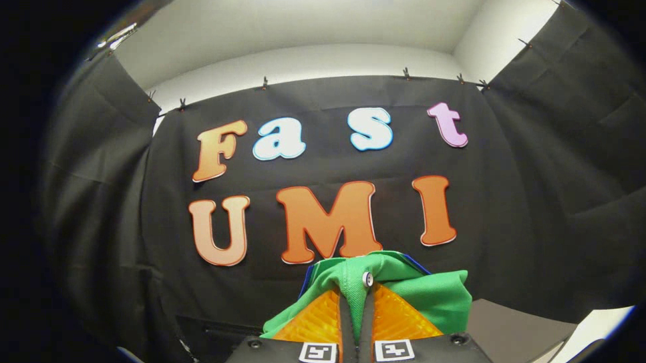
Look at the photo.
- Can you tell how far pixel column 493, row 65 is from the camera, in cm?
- Depth: 127 cm.
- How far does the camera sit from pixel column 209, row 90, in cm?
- That's 171 cm.
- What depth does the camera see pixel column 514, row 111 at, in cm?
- The camera is 82 cm from pixel column 514, row 111.
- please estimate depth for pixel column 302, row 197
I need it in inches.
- About 33 in from the camera.
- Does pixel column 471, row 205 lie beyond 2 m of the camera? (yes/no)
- No.
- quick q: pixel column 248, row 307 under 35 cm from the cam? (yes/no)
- No.
